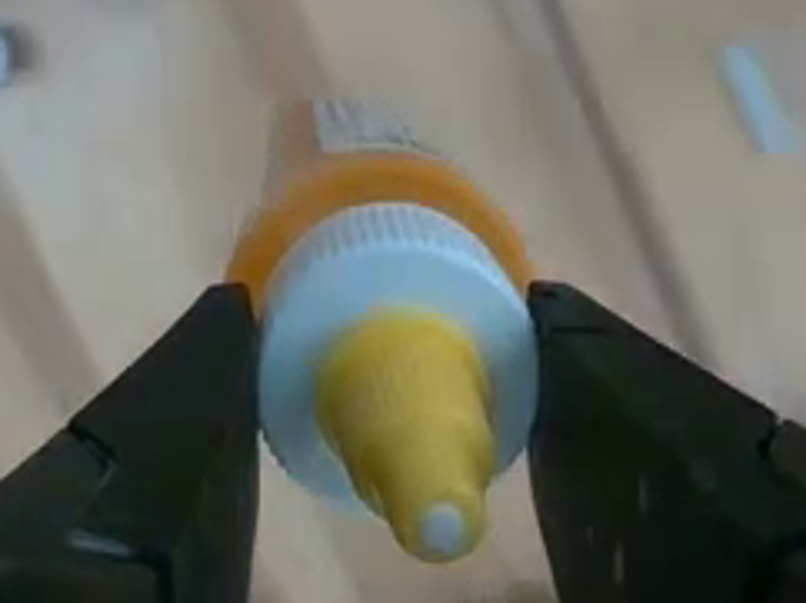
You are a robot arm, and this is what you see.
Give me the width of the yellow cap at (x=404, y=384), please. I need it in centimeters.
Answer:
1.4
Judging by the image, how wide do you think the yellow bottle at (x=384, y=268) is? I need it in centimeters.
Answer:
3.3
